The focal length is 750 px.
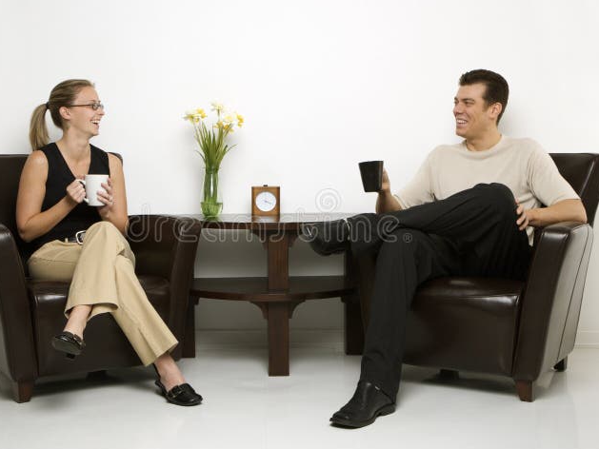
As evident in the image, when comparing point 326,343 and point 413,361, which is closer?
point 413,361

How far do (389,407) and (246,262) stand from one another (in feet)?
4.41

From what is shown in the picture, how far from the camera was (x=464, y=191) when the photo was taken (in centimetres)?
267

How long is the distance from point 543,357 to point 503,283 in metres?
0.28

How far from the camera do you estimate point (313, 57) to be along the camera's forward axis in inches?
141

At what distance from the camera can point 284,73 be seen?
3.58 meters

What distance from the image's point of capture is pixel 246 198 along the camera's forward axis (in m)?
3.61

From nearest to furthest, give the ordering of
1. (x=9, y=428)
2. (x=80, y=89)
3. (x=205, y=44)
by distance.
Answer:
(x=9, y=428)
(x=80, y=89)
(x=205, y=44)

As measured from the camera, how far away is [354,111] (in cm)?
361

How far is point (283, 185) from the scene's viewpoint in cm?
361

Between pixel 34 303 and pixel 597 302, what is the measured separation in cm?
261

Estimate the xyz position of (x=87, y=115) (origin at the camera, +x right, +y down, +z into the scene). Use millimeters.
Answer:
(-840, -431, 2937)

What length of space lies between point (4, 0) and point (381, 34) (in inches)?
69.9

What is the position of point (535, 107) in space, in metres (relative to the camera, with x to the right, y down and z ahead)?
(1.13, -0.56, 3.63)

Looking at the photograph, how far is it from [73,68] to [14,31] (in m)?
0.31

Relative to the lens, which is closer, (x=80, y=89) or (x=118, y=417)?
(x=118, y=417)

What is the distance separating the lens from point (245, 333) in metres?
3.67

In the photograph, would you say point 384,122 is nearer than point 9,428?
No

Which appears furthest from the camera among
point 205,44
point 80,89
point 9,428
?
point 205,44

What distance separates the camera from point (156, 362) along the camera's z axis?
2.66 meters

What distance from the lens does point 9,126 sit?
11.4 feet

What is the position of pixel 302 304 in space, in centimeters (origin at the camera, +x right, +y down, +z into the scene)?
(1, 40, 374)

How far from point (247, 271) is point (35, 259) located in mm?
1157
